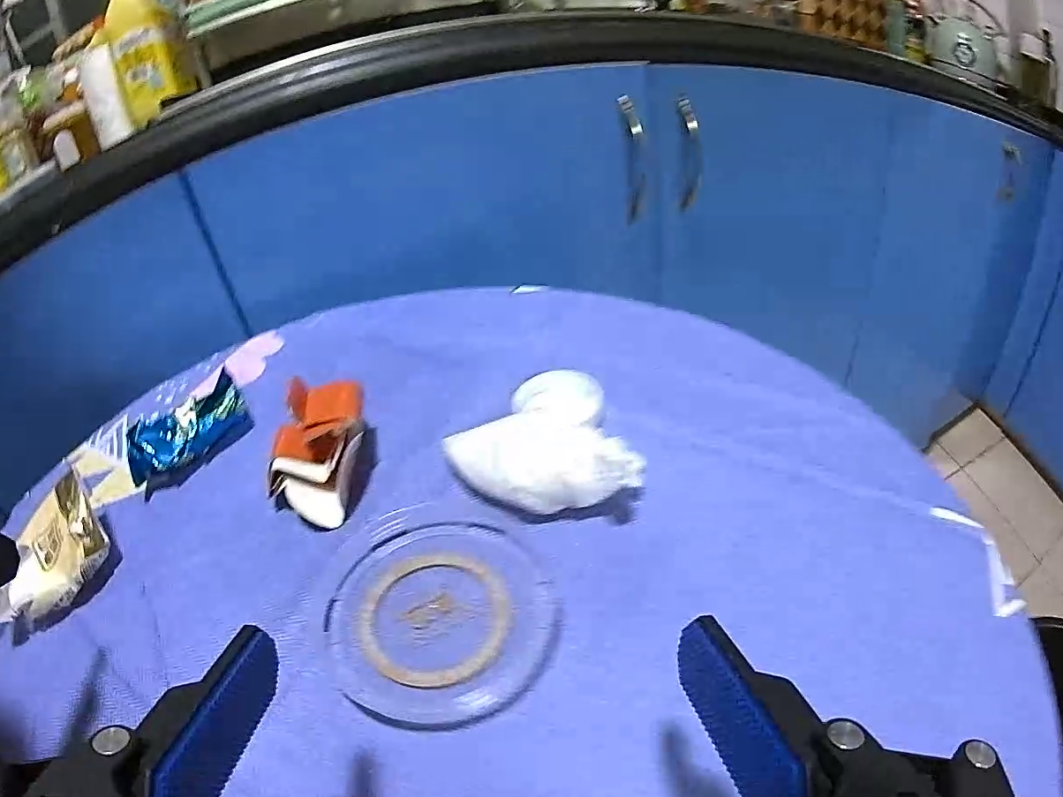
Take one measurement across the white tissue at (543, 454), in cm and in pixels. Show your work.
Actual span: about 3.8 cm
Endpoints: (527, 511), (555, 418)
Span in the image = sqrt((555 - 527)^2 + (511 - 418)^2) = 97 px
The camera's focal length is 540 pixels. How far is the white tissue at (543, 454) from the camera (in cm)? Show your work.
Distance = focal length * actual span / span in the image = 540 * 3.8 / 97 = 21.2 cm
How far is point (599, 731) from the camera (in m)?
0.154
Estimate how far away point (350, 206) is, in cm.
36.1
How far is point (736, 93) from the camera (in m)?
0.356
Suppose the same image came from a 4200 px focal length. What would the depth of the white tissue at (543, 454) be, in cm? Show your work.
Distance = focal length * actual span / span in the image = 4200 * 3.8 / 97 = 164.5 cm
